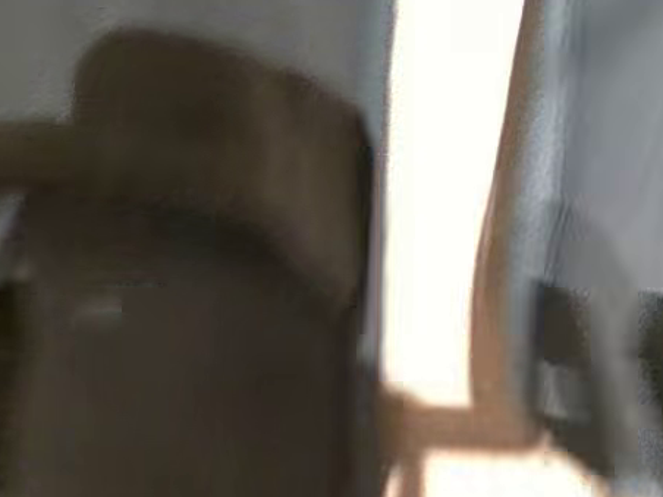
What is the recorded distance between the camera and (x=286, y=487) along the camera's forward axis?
0.647 feet

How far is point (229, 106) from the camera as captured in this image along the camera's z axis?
17.7 cm

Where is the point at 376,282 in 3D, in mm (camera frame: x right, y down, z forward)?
(9, 7, 187)

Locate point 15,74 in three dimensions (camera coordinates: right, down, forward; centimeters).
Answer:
(-6.0, -3.3, 18.0)

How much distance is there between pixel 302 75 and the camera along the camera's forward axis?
0.176 meters

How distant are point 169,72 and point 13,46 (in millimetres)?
30

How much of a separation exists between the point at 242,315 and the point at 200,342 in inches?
0.42

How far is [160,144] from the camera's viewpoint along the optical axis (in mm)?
179

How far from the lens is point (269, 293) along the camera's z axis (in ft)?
0.612

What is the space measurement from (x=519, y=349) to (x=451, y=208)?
0.104 feet

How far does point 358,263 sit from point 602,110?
0.171 feet

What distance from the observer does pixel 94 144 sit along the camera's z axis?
0.181 m

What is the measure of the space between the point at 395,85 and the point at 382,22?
0.011 meters

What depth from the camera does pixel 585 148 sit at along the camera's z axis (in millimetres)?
180

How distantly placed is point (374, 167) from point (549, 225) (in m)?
0.035

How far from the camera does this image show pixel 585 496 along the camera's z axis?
0.640 feet

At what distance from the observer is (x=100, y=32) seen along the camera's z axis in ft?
0.580

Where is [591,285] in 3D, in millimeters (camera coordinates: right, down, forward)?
(50, 7, 186)
